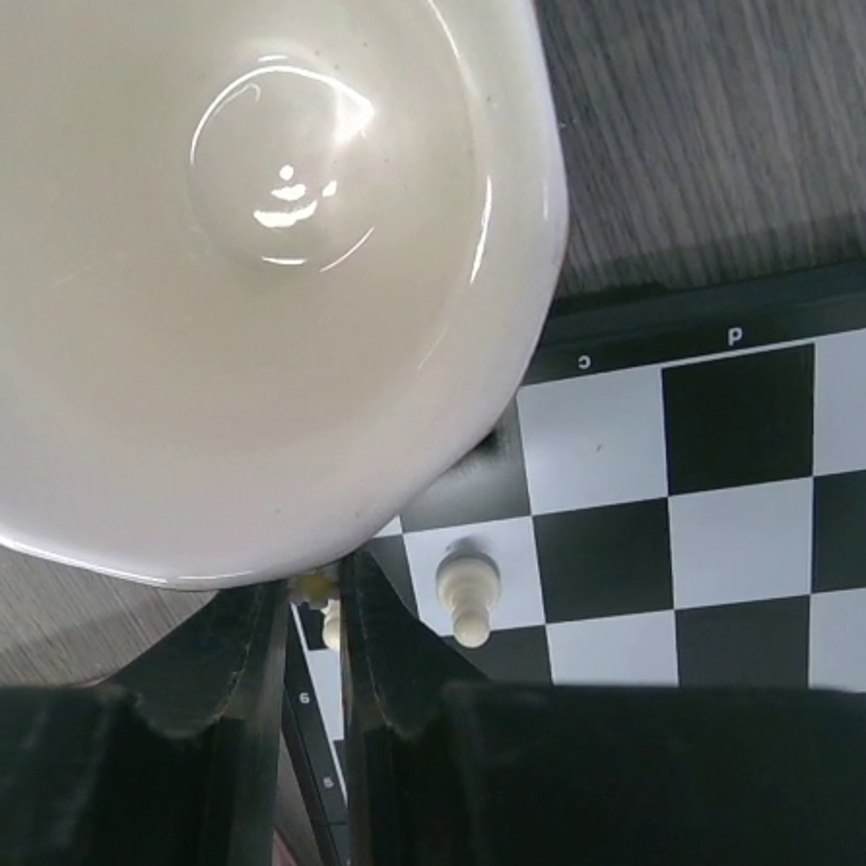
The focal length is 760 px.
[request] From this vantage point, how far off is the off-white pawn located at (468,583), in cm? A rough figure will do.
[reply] 19 centimetres
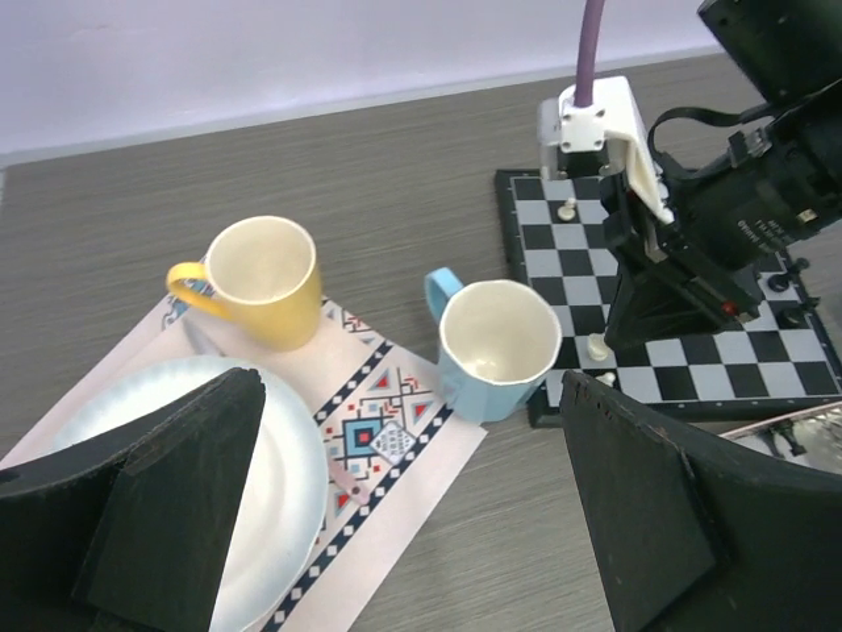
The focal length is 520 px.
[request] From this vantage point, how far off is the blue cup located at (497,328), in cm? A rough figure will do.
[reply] 41 centimetres
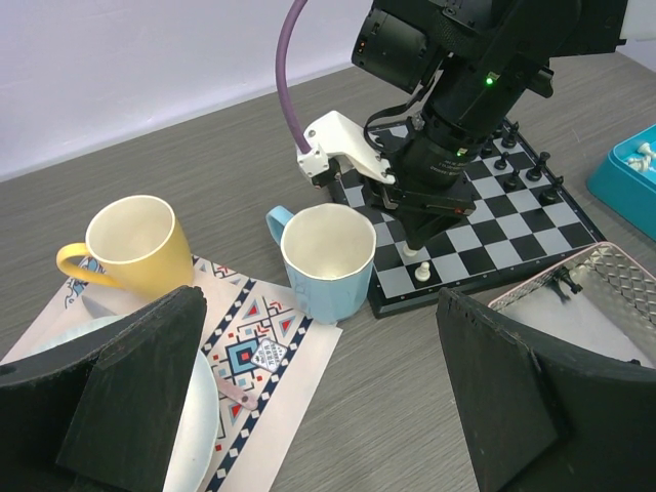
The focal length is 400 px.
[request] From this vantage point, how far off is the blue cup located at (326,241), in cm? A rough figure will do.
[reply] 40 centimetres
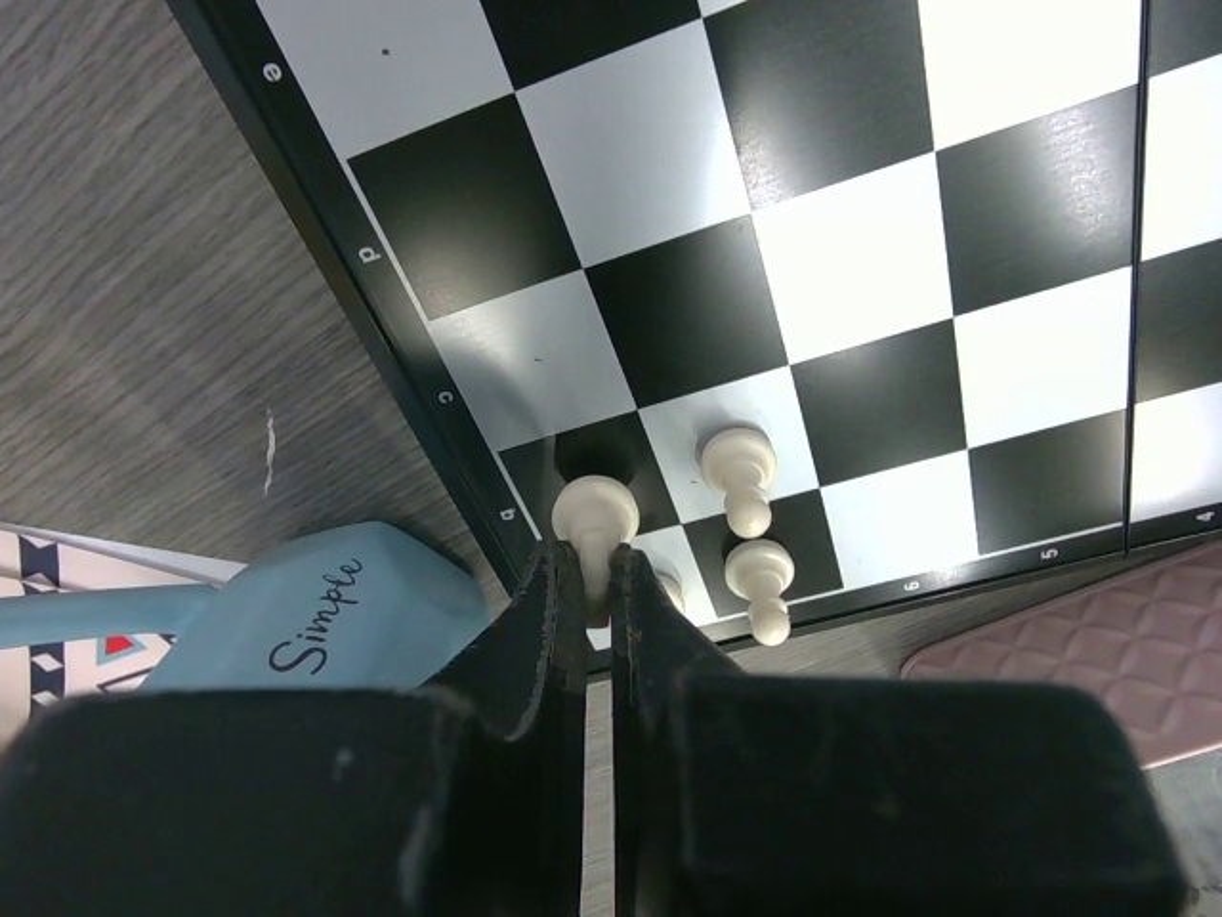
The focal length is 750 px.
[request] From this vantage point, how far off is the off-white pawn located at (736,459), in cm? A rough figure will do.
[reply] 15 centimetres
